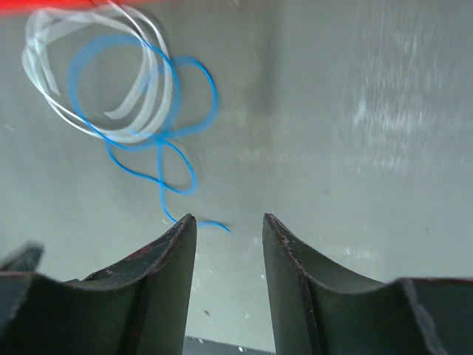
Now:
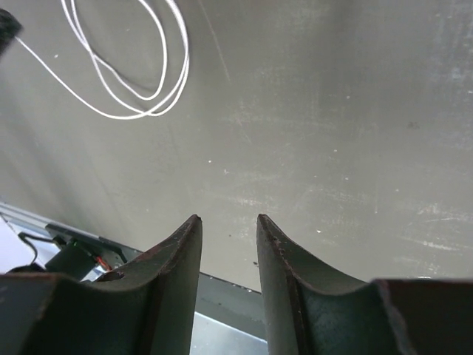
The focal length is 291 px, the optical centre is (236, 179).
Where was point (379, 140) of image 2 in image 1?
[304, 202]
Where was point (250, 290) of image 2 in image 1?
[201, 340]
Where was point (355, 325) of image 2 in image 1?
on the gripper
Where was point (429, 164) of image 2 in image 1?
[340, 218]
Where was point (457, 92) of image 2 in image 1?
[351, 170]
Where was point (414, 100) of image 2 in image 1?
[325, 175]
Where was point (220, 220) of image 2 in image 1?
hidden
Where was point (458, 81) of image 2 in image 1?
[351, 163]
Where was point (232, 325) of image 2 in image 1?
out of view
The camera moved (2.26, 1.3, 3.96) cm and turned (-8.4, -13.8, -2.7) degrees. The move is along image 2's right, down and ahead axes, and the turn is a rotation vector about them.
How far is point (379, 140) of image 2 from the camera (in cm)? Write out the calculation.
Same point in image 1: (304, 202)
Lens distortion: small
Without the rotation = (304, 202) rotated by (8.4, 13.8, 2.7) degrees = (384, 164)
Parallax in y = 164 - 140 = 24 px
Pixels from centre = 164 - 179 = -15 px
Depth = (focal length · move down - pixels from centre · move ahead) / parallax = (291 · 1.3 - (-15) · 3.96) / 24 = (378.3 - (-59.4)) / 24 = 437.7 / 24 = 18.2 cm
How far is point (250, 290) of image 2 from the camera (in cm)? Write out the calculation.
Same point in image 1: (201, 340)
Lens distortion: small
Without the rotation = (201, 340) rotated by (8.4, 13.8, 2.7) degrees = (265, 288)
Parallax in x = 265 - 250 = 15 px
Pixels from centre = 265 - 236 = 29 px
Depth = (focal length · move right - pixels from centre · move ahead) / parallax = (291 · 2.26 - 29 · 3.96) / 15 = (657.66 - 114.84) / 15 = 542.82 / 15 = 36.2 cm
